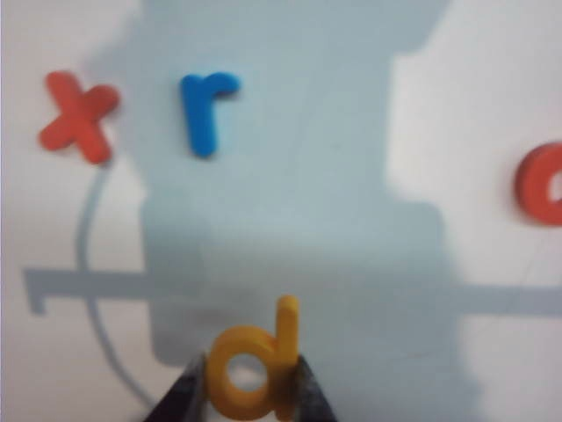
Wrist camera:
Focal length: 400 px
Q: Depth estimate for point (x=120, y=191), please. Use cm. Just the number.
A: 12.6
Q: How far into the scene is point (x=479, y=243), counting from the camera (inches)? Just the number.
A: 4.9
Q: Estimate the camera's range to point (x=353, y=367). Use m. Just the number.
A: 0.139
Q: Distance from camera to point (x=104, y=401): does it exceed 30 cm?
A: Nope
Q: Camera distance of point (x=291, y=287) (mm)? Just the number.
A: 132
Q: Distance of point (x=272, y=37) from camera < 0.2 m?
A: Yep
